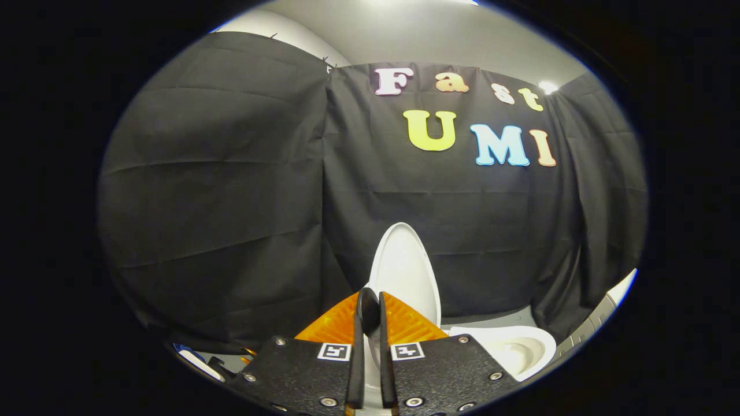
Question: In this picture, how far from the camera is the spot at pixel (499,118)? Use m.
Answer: 0.894 metres

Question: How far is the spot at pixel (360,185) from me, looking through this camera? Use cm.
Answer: 106.0 centimetres

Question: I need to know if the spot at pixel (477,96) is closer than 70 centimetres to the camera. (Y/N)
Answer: N

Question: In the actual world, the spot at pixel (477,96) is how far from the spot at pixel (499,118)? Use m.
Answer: 0.234 metres

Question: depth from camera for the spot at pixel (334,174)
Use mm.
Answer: 1031 millimetres

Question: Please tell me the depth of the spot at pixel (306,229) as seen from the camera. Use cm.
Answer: 89.6 centimetres

